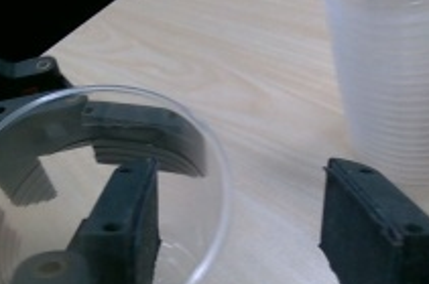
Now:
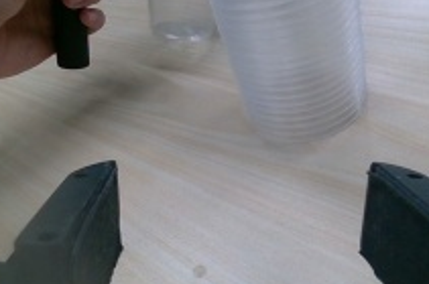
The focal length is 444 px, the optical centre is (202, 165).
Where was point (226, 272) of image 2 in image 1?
out of view
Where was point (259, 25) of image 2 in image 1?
[387, 65]
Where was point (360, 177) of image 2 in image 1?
out of view
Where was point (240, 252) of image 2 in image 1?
out of view
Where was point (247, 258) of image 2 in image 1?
out of view
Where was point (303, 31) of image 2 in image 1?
out of view
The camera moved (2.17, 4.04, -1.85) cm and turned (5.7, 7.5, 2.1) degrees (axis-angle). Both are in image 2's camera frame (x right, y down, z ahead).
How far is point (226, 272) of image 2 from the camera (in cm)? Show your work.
In image 1: out of view, so can't triangulate
Depth by eye: about 19.6 cm
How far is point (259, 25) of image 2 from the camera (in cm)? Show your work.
In image 1: (387, 65)
Lens distortion: small
Without the rotation = (387, 65) rotated by (-5.7, -7.5, -2.1) degrees = (317, 109)
Shift in y = 109 - 25 = 84 px
Pixels from centre = 109 - 165 = -56 px
Depth = (focal length * move down - pixels from centre * move ahead) / shift = (444 * 4.04 - (-56) * (-1.85)) / 84 = (1793.76 - 103.6) / 84 = 1690.16 / 84 = 20.1 cm
